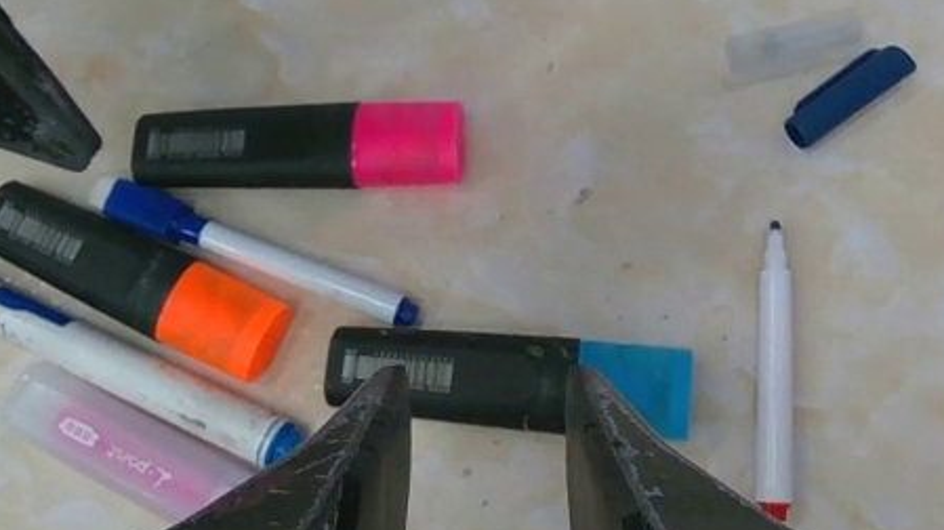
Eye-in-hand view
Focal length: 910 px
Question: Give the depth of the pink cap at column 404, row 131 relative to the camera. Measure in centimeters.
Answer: The camera is separated from the pink cap at column 404, row 131 by 27 cm.

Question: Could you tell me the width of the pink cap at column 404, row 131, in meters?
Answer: Width-wise, the pink cap at column 404, row 131 comes in at 0.03 m.

